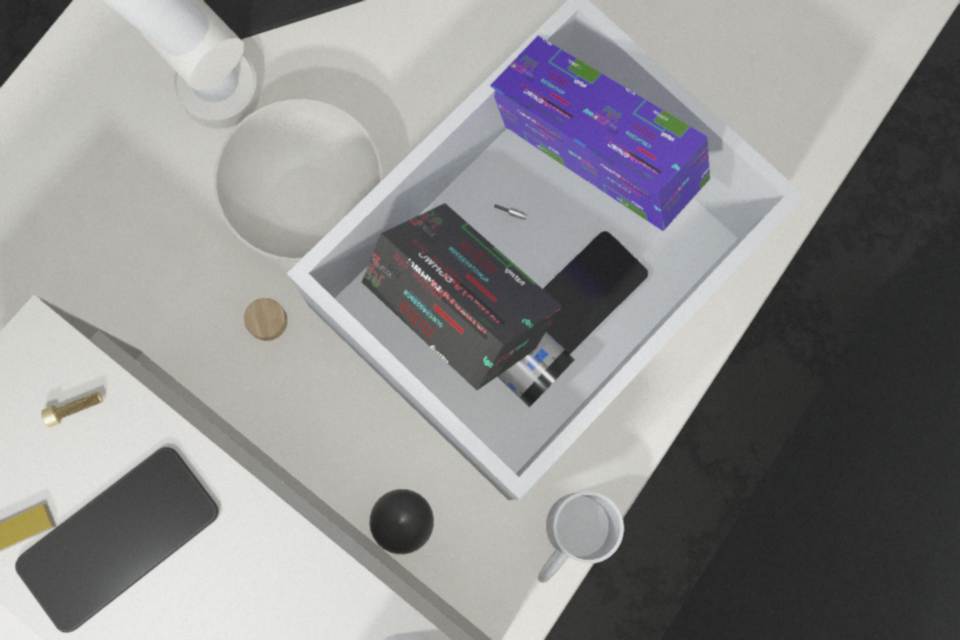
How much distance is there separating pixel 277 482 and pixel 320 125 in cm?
40.6

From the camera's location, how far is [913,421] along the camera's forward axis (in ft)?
5.00

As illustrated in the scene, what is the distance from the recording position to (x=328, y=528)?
974 mm

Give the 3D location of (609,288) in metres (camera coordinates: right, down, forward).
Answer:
(0.142, -0.034, 1.168)

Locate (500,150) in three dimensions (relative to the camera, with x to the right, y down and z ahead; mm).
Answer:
(23, -190, 1199)

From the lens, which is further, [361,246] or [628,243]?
[628,243]

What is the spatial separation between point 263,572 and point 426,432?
1.144 ft

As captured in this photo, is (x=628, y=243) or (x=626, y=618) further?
(x=626, y=618)

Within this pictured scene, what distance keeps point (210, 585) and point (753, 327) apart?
1.53m

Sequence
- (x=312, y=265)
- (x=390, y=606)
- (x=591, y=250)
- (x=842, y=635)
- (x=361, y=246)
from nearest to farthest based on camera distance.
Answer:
1. (x=390, y=606)
2. (x=312, y=265)
3. (x=361, y=246)
4. (x=591, y=250)
5. (x=842, y=635)

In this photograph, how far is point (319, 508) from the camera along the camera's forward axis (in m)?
1.12

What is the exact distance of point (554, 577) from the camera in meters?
1.12

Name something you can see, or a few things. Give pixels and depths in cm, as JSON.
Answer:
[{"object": "ball", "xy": [401, 521], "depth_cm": 106.2}, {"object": "bolt", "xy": [69, 409], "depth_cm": 82.6}]

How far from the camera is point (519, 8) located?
1233 millimetres

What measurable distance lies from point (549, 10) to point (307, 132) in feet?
1.03

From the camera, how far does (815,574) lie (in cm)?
149.7

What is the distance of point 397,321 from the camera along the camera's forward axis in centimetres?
116.1

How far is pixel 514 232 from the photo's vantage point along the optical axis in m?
1.18
